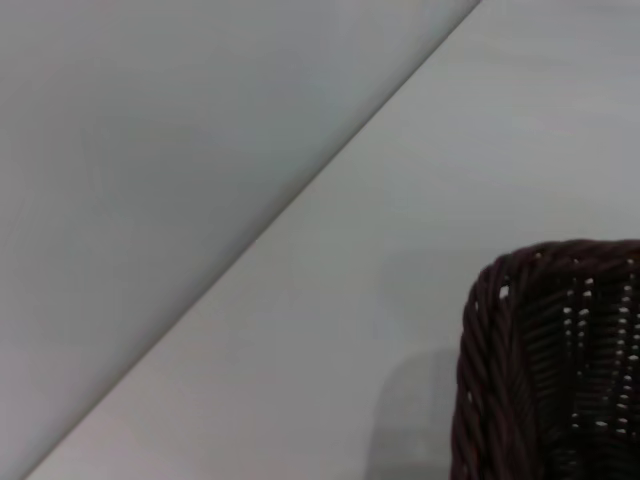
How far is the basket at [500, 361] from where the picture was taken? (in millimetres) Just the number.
200
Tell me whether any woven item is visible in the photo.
Yes, a woven item is visible.
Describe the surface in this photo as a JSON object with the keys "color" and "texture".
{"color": "white", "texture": "smooth"}
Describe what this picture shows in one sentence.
Part of a dark brown woven basket is seen at the lower right against plain whitish surfaces that meet along a diagonal line.
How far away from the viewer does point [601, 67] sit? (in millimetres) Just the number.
465
